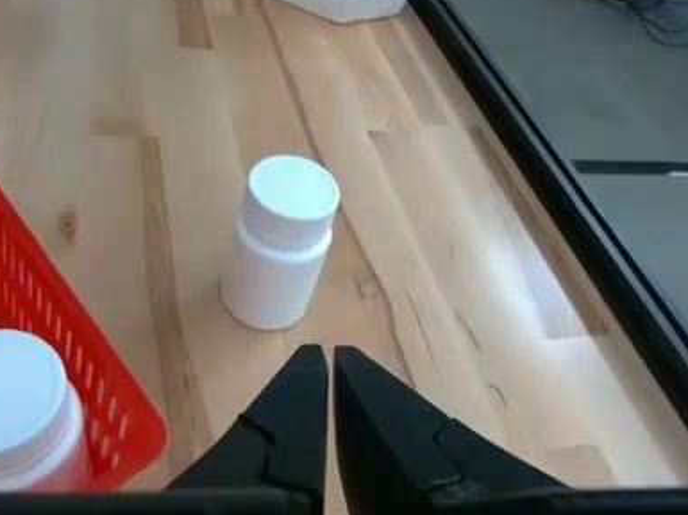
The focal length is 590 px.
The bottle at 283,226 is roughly 3.7 centimeters across.
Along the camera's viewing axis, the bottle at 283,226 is 21.4 centimeters out.
